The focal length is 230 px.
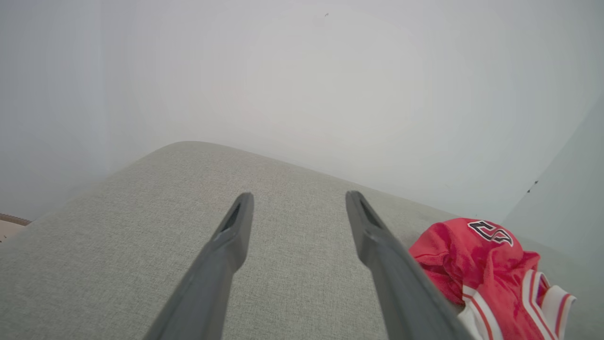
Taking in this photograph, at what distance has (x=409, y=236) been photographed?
0.35 m

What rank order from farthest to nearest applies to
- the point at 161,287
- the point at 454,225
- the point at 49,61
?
the point at 49,61, the point at 454,225, the point at 161,287

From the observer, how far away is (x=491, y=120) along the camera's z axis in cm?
64.4

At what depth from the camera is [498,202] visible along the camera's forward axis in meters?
0.76

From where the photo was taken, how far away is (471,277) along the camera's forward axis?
0.26 metres

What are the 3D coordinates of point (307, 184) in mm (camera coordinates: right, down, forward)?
(11, 40, 439)

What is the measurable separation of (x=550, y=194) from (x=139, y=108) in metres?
1.32

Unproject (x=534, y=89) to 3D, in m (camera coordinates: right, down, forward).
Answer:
(0.643, -0.204, 0.603)

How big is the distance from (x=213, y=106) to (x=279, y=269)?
51.8 centimetres

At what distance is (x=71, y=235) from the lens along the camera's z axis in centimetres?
24.2

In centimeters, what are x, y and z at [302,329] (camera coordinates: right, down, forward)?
(0.1, 16.0, 21.8)

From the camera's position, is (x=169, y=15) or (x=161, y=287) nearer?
(x=161, y=287)

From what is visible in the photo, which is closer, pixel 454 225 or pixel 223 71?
pixel 454 225

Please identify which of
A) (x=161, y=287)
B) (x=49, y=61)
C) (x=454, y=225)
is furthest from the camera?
(x=49, y=61)

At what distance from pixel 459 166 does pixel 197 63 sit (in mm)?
814

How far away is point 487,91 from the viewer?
1.999 ft

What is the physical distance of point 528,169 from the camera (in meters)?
0.71

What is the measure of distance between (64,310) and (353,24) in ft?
2.21

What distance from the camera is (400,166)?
0.71m

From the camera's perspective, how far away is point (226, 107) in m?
0.64

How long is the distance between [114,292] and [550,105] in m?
1.02

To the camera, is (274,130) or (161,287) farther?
(274,130)

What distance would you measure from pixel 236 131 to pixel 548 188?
3.352 feet
